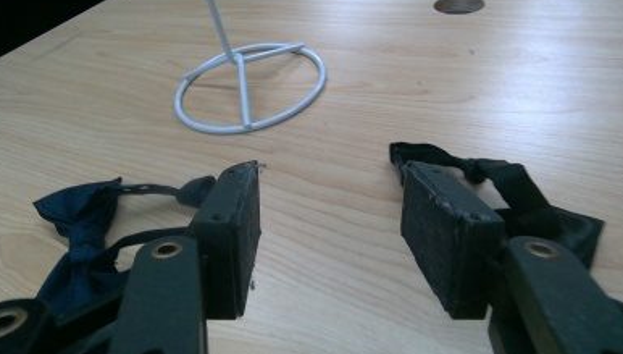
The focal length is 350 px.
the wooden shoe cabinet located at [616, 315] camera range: not found
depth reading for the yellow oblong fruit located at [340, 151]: yellow oblong fruit not visible
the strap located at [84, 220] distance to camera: 206 millimetres
